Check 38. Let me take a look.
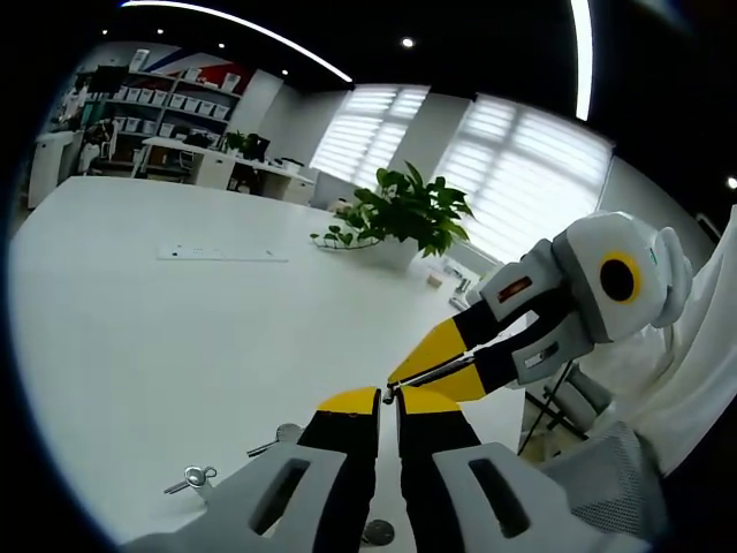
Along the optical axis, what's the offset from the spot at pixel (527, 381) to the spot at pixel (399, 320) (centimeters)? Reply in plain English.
The gap is 39.3 cm.

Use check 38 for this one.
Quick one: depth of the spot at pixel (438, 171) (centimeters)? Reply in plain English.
About 249.2 cm from the camera.

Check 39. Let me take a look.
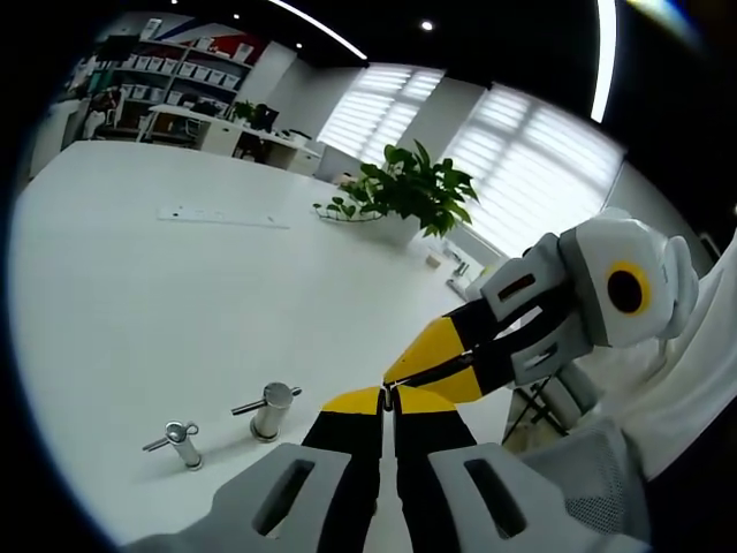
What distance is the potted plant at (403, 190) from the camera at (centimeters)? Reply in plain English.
73.4 cm, roughly.

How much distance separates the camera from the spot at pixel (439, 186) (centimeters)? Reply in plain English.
Roughly 77.2 cm from the viewpoint.

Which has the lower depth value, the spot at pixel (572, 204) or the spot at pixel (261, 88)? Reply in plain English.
The spot at pixel (572, 204) sits closer.

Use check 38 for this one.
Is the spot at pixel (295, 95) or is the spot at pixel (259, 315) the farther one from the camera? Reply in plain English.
The spot at pixel (295, 95), by depth.

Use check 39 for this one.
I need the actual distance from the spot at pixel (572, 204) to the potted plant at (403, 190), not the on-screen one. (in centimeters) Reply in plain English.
The distance is about 204.0 cm.

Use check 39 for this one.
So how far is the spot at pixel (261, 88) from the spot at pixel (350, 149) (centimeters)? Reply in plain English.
Roughly 275.4 cm in a straight line.

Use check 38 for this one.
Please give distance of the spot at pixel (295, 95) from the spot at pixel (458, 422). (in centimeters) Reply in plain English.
Around 611.5 cm.

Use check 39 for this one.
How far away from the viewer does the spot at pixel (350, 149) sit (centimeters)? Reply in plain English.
Looks like 320.9 cm.

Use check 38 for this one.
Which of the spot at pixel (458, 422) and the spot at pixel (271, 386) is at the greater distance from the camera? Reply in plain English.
The spot at pixel (271, 386).

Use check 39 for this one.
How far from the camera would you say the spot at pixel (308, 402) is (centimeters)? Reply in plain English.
Roughly 20.4 cm.

